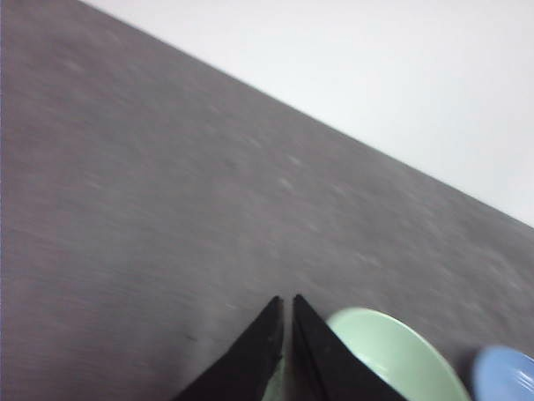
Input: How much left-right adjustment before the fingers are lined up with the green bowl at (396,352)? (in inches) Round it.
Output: Right by 3 in.
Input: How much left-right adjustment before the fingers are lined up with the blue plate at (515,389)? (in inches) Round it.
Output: Right by 10 in.
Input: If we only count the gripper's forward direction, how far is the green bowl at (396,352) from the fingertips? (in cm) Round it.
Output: 16 cm.
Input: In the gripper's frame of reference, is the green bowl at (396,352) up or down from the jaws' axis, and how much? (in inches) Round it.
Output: Down by 6 in.
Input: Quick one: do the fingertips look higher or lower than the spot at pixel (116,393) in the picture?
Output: Higher.
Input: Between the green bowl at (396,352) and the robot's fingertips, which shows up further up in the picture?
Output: The robot's fingertips.
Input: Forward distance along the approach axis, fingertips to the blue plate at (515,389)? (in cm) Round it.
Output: 24 cm.
